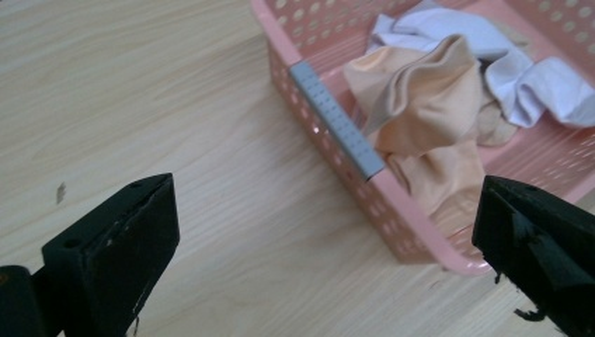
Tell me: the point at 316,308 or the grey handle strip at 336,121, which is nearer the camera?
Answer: The grey handle strip at 336,121, by the look of it.
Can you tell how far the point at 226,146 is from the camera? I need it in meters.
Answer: That's 0.247 meters.
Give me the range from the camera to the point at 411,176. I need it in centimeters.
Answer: I'd say 21.1 centimeters.
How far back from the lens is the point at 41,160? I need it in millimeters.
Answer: 235 millimeters or so.
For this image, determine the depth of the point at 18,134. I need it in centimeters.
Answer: It's 24.2 centimeters away.
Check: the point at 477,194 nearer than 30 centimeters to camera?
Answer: yes
